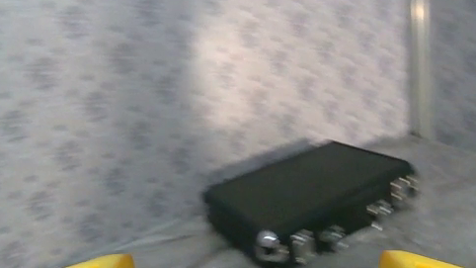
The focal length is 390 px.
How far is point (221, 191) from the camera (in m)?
0.618
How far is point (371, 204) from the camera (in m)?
0.563
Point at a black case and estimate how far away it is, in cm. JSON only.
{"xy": [290, 211], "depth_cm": 52.8}
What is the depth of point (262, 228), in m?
0.498
